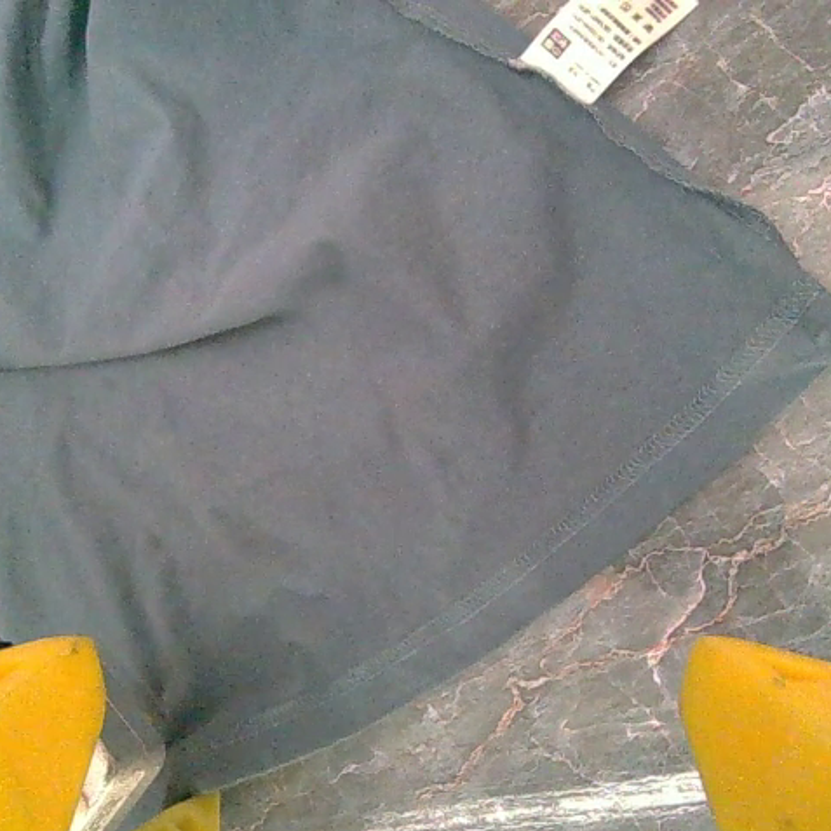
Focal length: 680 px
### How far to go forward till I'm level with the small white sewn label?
Approximately 18.9 centimeters.

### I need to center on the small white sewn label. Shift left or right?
Right, no doubt.

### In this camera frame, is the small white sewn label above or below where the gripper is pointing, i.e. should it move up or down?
That's a move up.

